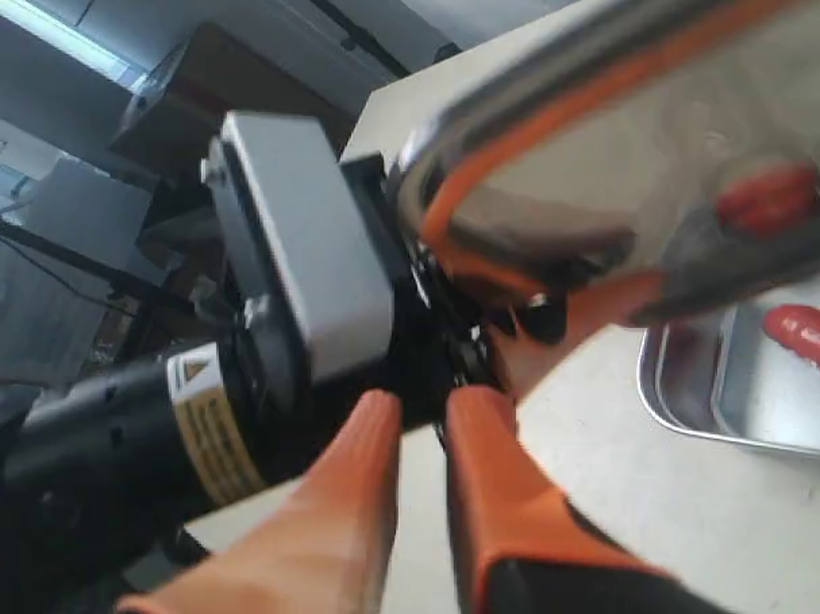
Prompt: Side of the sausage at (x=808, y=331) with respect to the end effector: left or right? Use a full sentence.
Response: With the gripper as reference, the sausage at (x=808, y=331) sits to the right.

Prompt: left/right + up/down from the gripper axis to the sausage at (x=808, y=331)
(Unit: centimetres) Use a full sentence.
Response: The in-plane displacement from the gripper axis to the sausage at (x=808, y=331) amounts to 20.5 centimetres to the right and 8.8 centimetres down.

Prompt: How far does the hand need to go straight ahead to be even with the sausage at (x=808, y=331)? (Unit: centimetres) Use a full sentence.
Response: The gripper's remaining advance to be level with the sausage at (x=808, y=331) is 21.9 centimetres.

